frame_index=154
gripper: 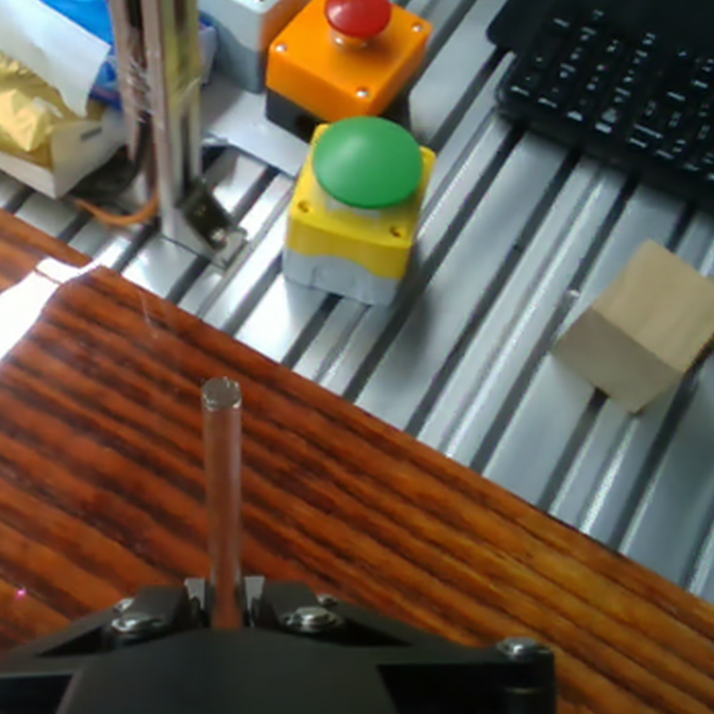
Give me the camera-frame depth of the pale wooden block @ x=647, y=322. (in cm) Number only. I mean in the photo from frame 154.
49.2
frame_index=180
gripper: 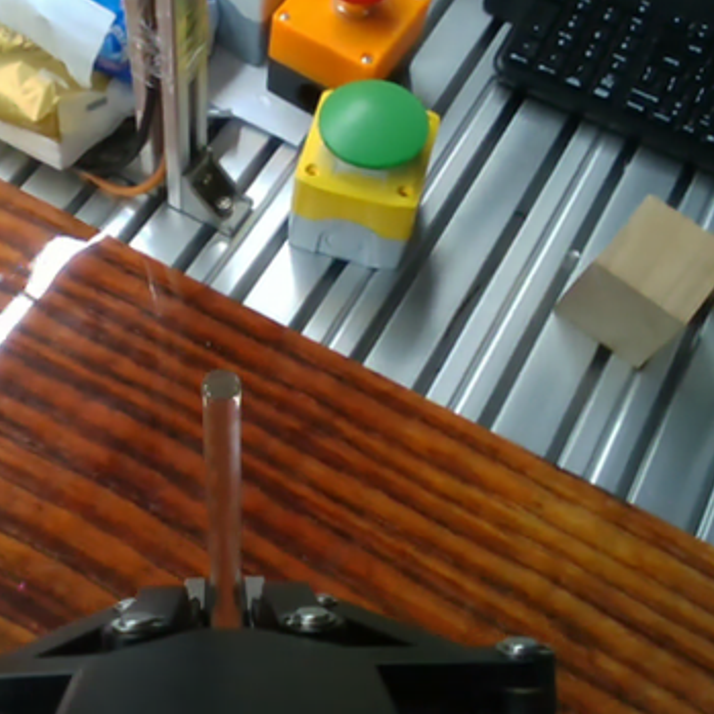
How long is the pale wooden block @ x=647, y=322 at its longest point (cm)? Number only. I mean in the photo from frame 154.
8.0
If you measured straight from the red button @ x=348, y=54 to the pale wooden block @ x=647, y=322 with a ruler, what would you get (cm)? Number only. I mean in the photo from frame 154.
23.1
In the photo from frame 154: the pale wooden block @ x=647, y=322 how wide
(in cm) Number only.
5.7
